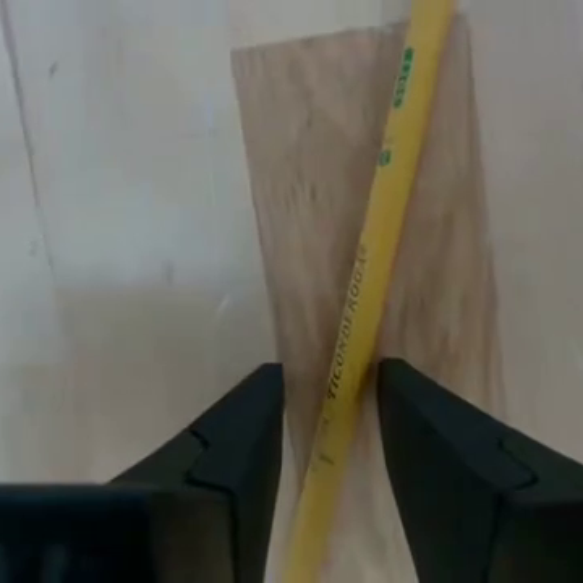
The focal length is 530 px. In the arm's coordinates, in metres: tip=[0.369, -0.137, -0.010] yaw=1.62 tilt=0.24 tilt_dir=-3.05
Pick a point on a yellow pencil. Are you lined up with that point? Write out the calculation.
Yellow pencil: pixel (361, 316)
Where the gripper would land: (333, 388)
Offset right in the picture ≈ 0.006 m
Offset up in the picture ≈ 0.016 m
Picture right, in the arm's axes = (cos(yaw), sin(yaw)) = (cos(1.62), sin(1.62)) = (-0.049, 0.999)
Picture up, in the arm's axes = (-sin(yaw), cos(yaw)) = (-0.999, -0.049)
Move = offset right × picture right + offset up × picture up = 0.006 × (-0.049, 0.999) + 0.016 × (-0.999, -0.049) = (-0.016, 0.005) m
Goal = tip + move = (0.369, -0.137) + (-0.016, 0.005) = (0.353, -0.132) m
Distance to move = √((-0.016)² + 0.005²) = 0.017 m
Lined up (within 0.02 m)? 0.017 < 0.02, so yes
